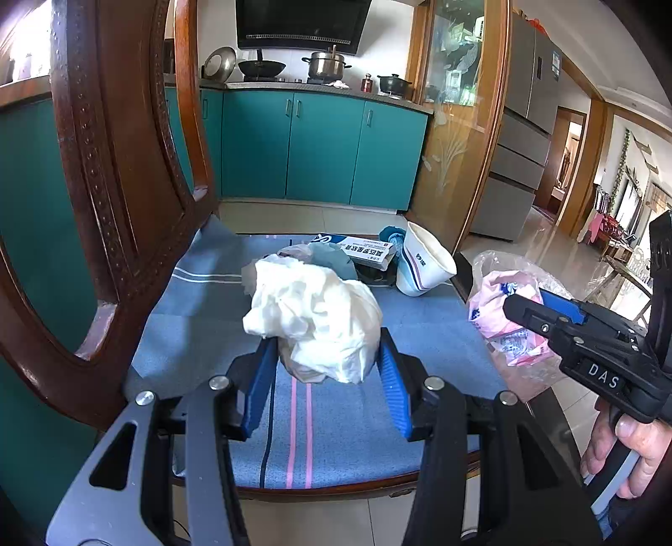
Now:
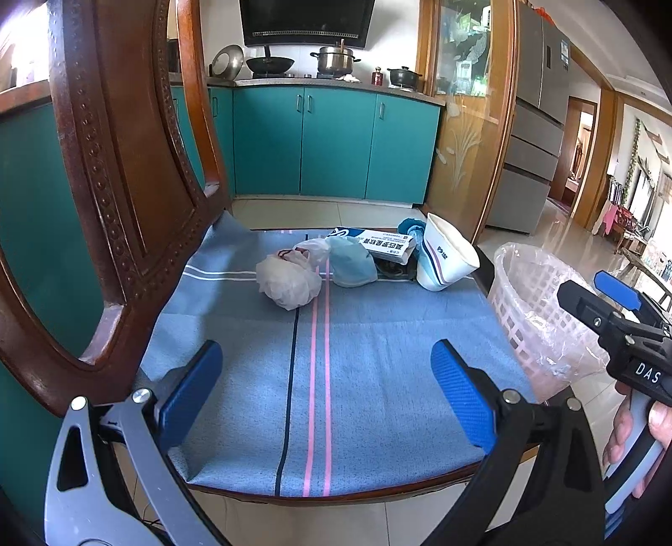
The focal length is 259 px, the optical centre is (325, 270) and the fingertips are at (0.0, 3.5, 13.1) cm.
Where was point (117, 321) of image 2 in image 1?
[110, 320]
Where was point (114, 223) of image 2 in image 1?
[109, 225]
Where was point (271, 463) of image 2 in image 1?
[255, 457]
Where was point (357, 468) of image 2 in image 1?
[336, 462]
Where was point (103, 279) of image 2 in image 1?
[97, 279]
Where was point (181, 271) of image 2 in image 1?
[170, 273]
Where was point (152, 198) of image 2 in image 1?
[144, 201]
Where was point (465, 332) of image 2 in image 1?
[442, 336]
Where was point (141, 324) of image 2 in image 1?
[133, 323]
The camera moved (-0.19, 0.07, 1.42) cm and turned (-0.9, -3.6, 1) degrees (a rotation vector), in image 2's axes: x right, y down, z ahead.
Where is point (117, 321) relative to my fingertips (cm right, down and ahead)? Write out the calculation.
In image 1: (110, 320)
Lens distortion: too large to triangulate
Estimated depth: about 14.8 cm
Right of the camera: about -15.9 cm
Down from the camera: about 3.9 cm
From the fingertips = (right, down, depth) - fingertips = (-15.9, 3.9, 14.8) - (0.0, 3.5, 13.1) = (-15.9, 0.4, 1.7) cm
Would the fingertips close on that exact spot? no
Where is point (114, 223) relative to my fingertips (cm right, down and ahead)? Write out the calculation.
In image 1: (109, 225)
Lens distortion: too large to triangulate
Estimated depth: about 15.1 cm
Right of the camera: about -16.7 cm
Down from the camera: about -3.7 cm
From the fingertips = (right, down, depth) - fingertips = (-16.7, -3.7, 15.1) - (0.0, 3.5, 13.1) = (-16.7, -7.2, 2.0) cm
Would the fingertips close on that exact spot? no
